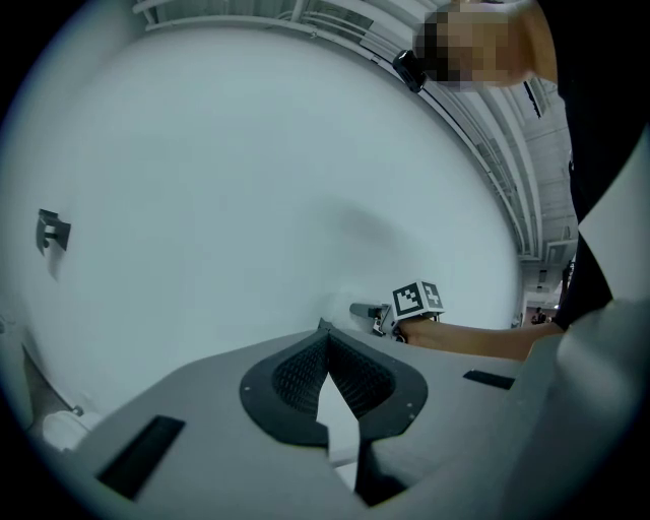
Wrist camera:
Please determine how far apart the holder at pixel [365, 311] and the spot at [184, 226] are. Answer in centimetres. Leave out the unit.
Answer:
48.4
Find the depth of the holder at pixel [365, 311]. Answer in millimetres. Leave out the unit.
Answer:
346
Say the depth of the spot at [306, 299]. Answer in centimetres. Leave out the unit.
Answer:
39.1
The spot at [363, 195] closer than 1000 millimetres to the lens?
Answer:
Yes.
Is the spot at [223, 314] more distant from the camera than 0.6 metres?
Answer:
No.
